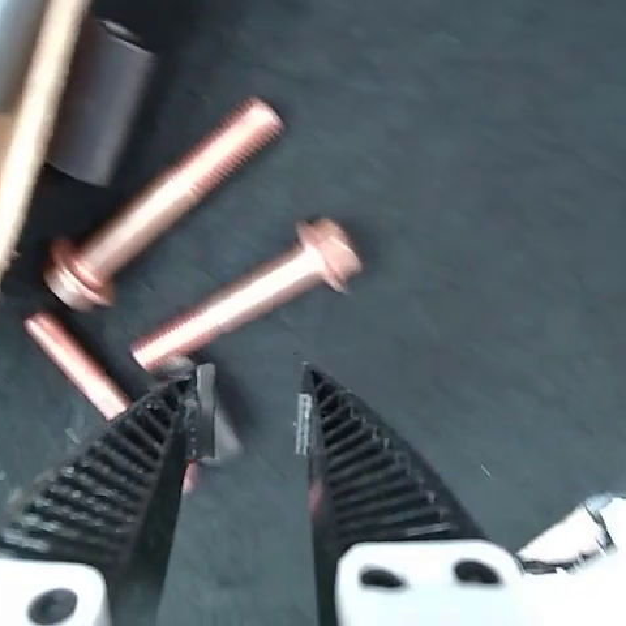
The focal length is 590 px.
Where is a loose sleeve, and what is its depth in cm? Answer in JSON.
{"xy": [99, 102], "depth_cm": 14.0}
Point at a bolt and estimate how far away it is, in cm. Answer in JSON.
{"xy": [247, 299], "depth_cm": 16.9}
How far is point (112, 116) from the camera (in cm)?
14.2
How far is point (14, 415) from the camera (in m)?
0.188
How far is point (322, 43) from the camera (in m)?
0.140
